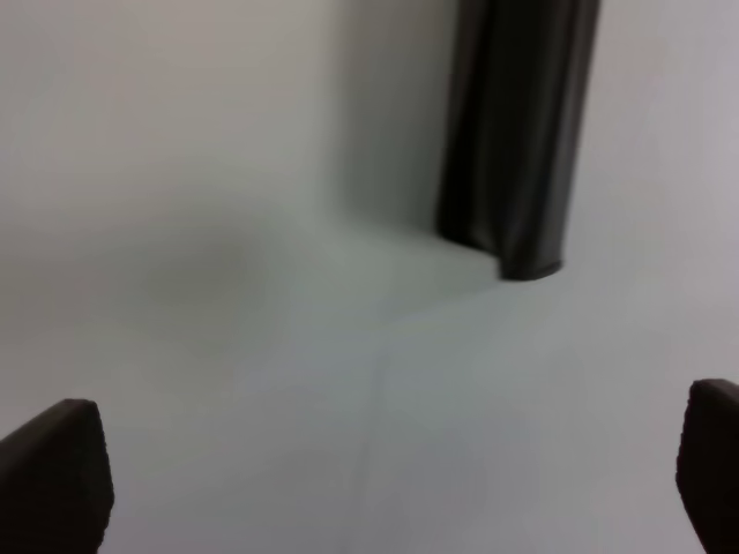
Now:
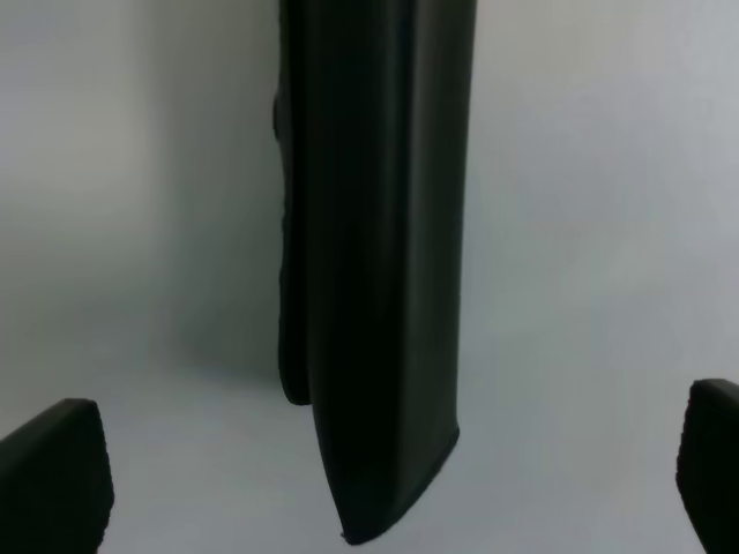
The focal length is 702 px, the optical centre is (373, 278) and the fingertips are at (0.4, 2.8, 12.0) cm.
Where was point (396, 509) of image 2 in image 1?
[533, 272]
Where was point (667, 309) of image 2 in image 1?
out of view
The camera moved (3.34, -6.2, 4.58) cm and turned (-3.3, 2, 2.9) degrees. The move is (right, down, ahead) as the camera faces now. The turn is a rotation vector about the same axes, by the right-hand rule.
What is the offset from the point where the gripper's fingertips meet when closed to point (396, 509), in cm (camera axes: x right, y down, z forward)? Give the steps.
In image 1: (533, 272)
Lens distortion: small
With the camera's turn undone = (533, 272) rotated by (3.3, -2, -2.9) degrees = (506, 224)
Disparity in y = 224 - 509 = -285 px
Pixels from centre = 224 - 278 = -54 px
Depth = (focal length × move down - pixels from centre × move ahead) / disparity = (702 × (-6.2) - (-54) × 4.58) / (-285) = (-4352.4 - (-247.32)) / (-285) = -4105.08 / (-285) = 14.4 cm
Right of the camera = (x - centre x) × depth / focal length = (396 - 373) × 14.4 / 702 = 0.5 cm
Down from the camera = (y - centre y) × depth / focal length = (509 - 278) × 14.4 / 702 = 4.7 cm
From the fingertips = (right, down, depth) - fingertips = (0.5, 4.7, 14.4) - (0.4, 2.8, 12.0) = (0.1, 1.9, 2.4) cm
Would closing now pinch that exact spot? no
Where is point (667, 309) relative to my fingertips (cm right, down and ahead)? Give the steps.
In image 1: out of view, so can't triangulate
Depth by eye ≈ 19.8 cm
Right of the camera = (x - centre x) × depth / focal length = (667 - 373) × 19.8 / 702 = 8.3 cm
Down from the camera = (y - centre y) × depth / focal length = (309 - 278) × 19.8 / 702 = 0.9 cm
From the fingertips = (right, down, depth) - fingertips = (8.3, 0.9, 19.8) - (0.4, 2.8, 12.0) = (7.9, -1.9, 7.8) cm
Would closing now pinch that exact spot? no
